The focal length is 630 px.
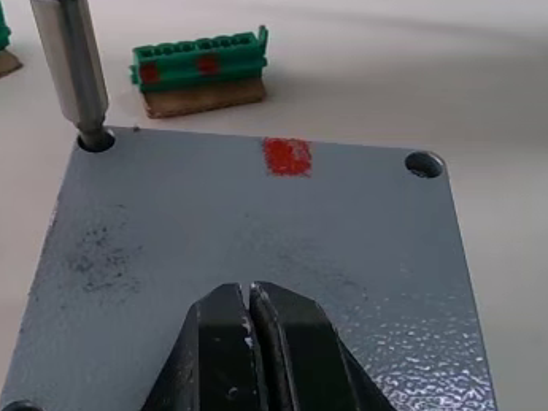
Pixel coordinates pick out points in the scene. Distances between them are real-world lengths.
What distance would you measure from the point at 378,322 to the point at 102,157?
62 millimetres

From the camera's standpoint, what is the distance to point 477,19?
0.28 meters

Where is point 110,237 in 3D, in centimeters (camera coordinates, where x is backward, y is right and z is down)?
(-11.1, -3.0, 0.6)

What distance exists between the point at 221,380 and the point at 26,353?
0.127 feet

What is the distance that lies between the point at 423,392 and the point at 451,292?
0.02 metres

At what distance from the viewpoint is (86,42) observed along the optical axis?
115 mm

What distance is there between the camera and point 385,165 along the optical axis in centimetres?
13.2

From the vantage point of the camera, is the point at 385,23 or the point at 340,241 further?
the point at 385,23

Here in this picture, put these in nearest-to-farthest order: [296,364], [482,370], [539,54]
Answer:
1. [296,364]
2. [482,370]
3. [539,54]

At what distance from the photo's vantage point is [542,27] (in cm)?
28.0

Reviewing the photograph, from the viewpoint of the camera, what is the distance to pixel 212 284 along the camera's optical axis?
4.24 inches

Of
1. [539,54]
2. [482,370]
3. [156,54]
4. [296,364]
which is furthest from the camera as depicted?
[539,54]

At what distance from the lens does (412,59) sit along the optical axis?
0.25 m

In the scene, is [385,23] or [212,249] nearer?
[212,249]

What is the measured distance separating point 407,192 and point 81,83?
0.07m

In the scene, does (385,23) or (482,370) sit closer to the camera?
(482,370)

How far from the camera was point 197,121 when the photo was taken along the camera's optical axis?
21.8 centimetres

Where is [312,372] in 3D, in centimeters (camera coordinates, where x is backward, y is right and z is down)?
(-7.8, 0.5, 2.1)

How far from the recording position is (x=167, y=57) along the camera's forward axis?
21.2 cm

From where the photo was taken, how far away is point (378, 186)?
128mm

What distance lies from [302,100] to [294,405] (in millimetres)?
172

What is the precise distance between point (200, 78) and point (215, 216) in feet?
0.38

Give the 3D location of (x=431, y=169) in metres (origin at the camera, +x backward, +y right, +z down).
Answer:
(-0.136, 0.032, -0.007)
